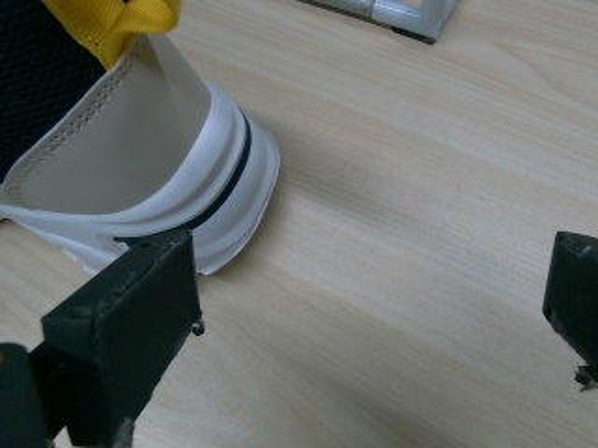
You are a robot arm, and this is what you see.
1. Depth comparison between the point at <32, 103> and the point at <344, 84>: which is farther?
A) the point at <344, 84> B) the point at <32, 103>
A
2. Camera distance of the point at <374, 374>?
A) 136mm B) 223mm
A
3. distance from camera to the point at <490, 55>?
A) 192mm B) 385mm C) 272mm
A
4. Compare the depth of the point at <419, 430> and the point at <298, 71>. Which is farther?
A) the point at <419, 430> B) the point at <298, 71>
B
